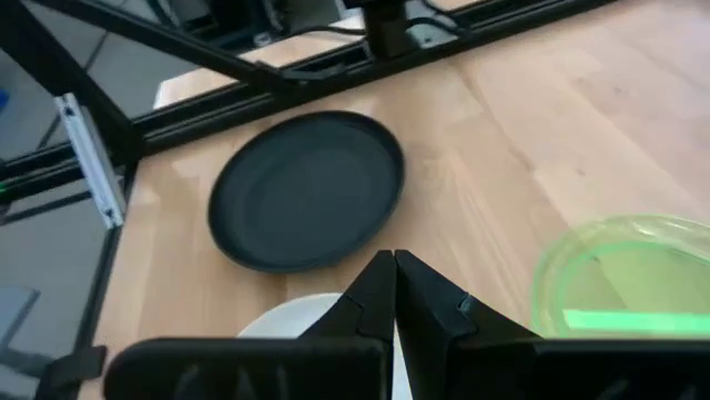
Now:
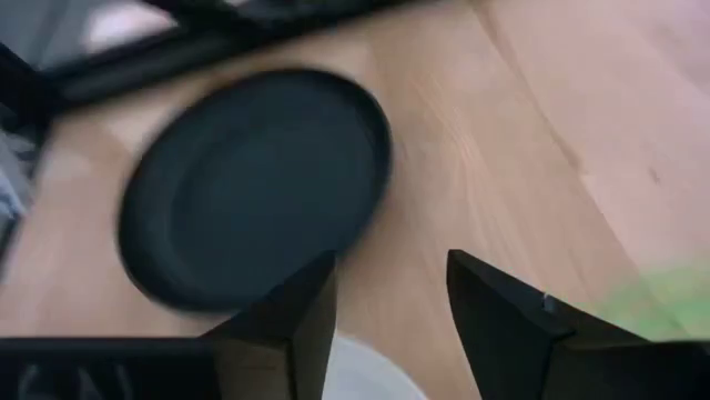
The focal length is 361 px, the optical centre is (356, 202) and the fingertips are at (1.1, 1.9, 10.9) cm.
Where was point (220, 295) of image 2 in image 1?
[284, 261]
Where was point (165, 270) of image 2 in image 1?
[242, 245]
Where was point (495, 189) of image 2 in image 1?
[475, 186]
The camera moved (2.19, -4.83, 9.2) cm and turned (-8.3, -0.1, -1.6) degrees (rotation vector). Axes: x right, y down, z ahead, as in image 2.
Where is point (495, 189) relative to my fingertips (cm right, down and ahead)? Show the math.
In image 1: (475, 186)
Lens distortion: small
With the camera's turn undone = (475, 186) rotated by (8.3, 0.1, 1.6) degrees = (479, 136)
Shift in y = 136 − 189 = -53 px
Pixels from centre = 136 − 202 = -66 px
Depth = (focal length × move down − pixels from centre × move ahead) / shift = (361 × (-4.83) − (-66) × 9.2) / (-53) = (-1743.63 − (-607.2)) / (-53) = -1136.43 / (-53) = 21.4 cm
Right of the camera = (x − centre x) × depth / focal length = (495 − 356) × 21.4 / 361 = 8.2 cm
Down from the camera = (y − centre y) × depth / focal length = (189 − 202) × 21.4 / 361 = -0.8 cm
From the fingertips = (right, down, depth) − fingertips = (8.2, -0.8, 21.4) − (1.1, 1.9, 10.9) = (7.1, -2.7, 10.5) cm
Between the fingers? no
